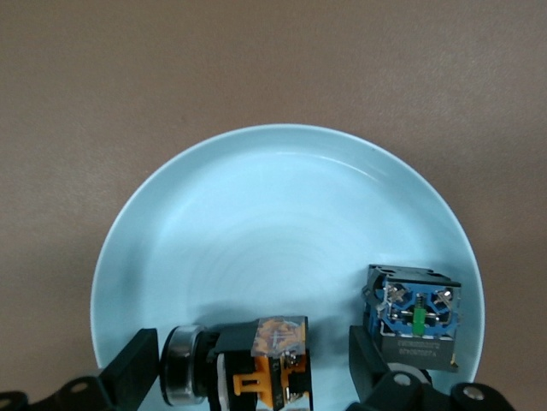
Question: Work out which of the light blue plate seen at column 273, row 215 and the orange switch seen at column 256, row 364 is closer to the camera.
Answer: The orange switch.

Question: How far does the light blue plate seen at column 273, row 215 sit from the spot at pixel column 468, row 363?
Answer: 4.5 inches.

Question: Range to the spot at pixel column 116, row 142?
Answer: 6.7 inches.

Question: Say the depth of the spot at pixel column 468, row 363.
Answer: 6.1 inches.

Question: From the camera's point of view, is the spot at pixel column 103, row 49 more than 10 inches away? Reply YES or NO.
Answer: NO.

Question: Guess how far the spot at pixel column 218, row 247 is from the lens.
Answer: 6.7 inches.

